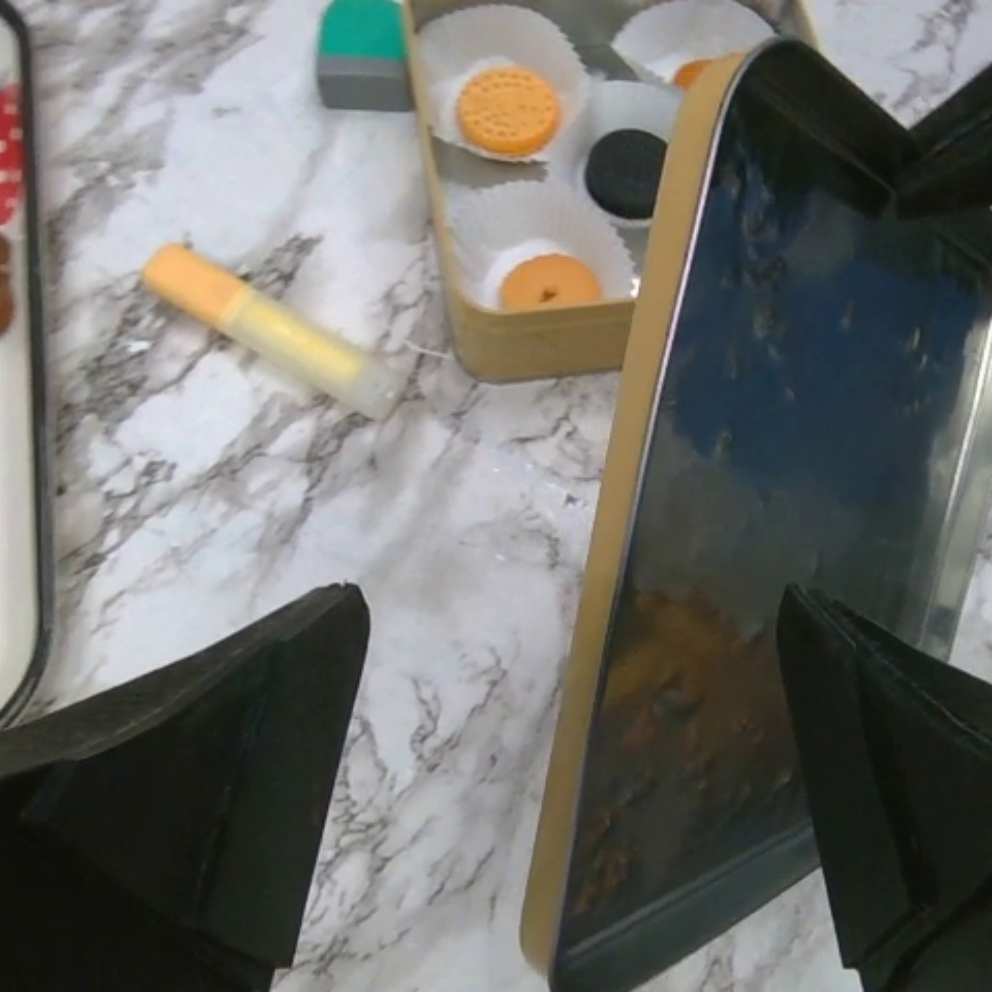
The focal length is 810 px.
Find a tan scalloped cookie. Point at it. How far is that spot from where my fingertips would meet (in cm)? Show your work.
Where the fingertips would meet: pixel (569, 608), depth ≈ 14.9 cm
Tan scalloped cookie: pixel (509, 112), depth ≈ 37.9 cm
Forward = object depth - fingertip depth = 37.9 - 14.9 = 23.0 cm
Right of the fingertips ≈ -3.9 cm
Down from the fingertips ≈ -20.4 cm
Distance = sqrt(forward^2 + right^2 + down^2) = sqrt(23.0^2 + (-3.9)^2 + (-20.4)^2) = 31.0 cm
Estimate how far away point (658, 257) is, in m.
0.133
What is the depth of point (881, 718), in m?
0.097
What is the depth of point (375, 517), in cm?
33.2
